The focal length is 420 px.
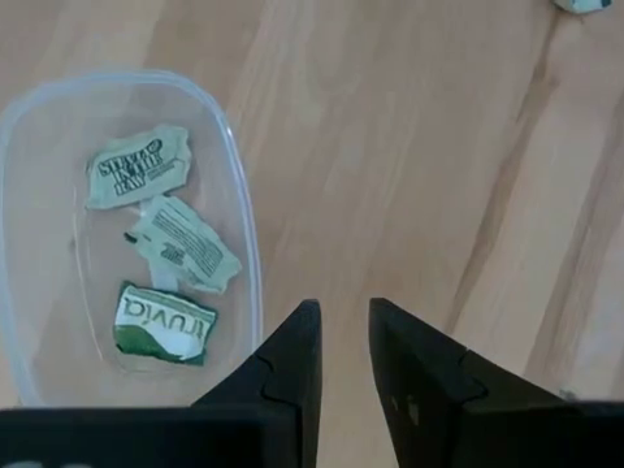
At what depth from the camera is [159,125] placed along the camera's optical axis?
0.671ft

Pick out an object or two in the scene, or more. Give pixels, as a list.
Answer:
- clear oval bin [13, 169]

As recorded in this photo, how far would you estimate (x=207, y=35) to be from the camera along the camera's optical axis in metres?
0.21

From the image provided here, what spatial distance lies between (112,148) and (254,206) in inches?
2.88

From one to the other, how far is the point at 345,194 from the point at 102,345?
0.459ft

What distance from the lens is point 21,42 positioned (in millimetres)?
201

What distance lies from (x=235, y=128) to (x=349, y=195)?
0.07 m

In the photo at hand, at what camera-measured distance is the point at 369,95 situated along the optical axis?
8.32 inches

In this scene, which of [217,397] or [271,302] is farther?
[271,302]

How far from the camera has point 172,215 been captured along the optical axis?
0.20m

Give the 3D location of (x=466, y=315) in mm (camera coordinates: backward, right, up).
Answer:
(-213, 77, -41)

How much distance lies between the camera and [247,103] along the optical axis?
0.681 feet

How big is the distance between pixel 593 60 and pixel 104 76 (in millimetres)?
247

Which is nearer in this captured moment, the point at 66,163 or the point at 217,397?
the point at 217,397

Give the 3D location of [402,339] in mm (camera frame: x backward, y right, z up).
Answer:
(-80, 17, -20)

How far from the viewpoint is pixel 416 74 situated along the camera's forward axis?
213mm

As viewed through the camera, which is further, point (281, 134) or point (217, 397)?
point (281, 134)

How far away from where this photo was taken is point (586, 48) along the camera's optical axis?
0.716 feet
